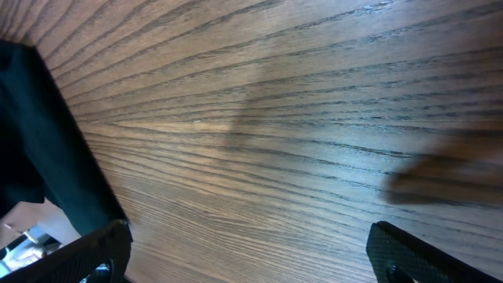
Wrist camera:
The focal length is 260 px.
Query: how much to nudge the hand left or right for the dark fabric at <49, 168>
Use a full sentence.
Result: For the fingers to line up with the dark fabric at <49, 168>, the hand should shift 197 mm to the left.
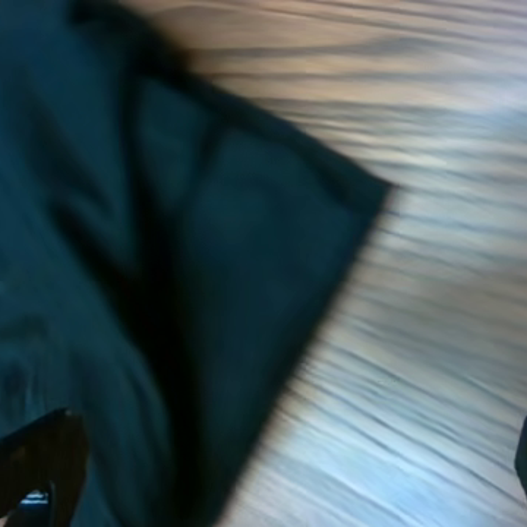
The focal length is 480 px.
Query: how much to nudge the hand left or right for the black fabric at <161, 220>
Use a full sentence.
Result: For the fingers to line up with the black fabric at <161, 220>, the hand should shift 67 mm to the left.
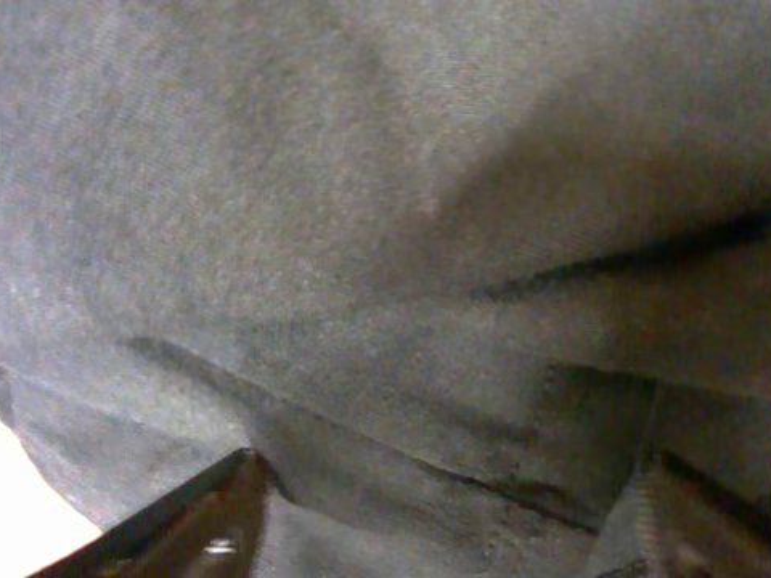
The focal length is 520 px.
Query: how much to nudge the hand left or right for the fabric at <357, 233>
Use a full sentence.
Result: For the fingers to line up with the fabric, the hand should shift 13 mm to the left.
